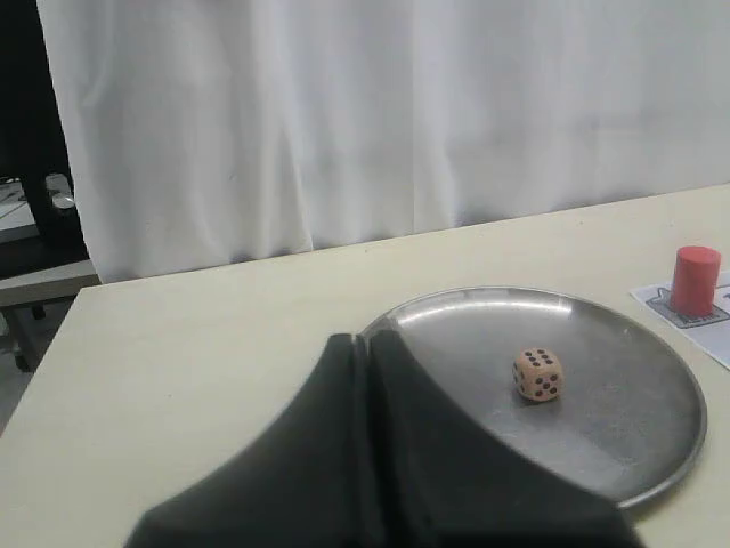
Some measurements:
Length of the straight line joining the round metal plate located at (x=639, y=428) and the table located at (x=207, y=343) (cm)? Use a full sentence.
In the real scene, the round metal plate located at (x=639, y=428) and the table located at (x=207, y=343) are separated by 36.7 centimetres, point to point.
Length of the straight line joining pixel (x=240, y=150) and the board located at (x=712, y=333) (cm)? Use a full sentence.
In the real scene, pixel (x=240, y=150) and the board located at (x=712, y=333) are separated by 49.3 centimetres, point to point.
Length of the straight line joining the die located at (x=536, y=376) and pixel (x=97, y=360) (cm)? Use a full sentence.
In the real scene, the die located at (x=536, y=376) and pixel (x=97, y=360) are separated by 38.6 centimetres, point to point.
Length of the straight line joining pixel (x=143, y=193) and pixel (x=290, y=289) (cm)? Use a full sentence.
In the real scene, pixel (x=143, y=193) and pixel (x=290, y=289) are separated by 19.8 centimetres, point to point.
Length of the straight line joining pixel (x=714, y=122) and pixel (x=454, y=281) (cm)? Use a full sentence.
In the real scene, pixel (x=714, y=122) and pixel (x=454, y=281) are separated by 43.6 centimetres, point to point.
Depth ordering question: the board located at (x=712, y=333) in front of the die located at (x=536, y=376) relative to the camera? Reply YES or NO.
NO
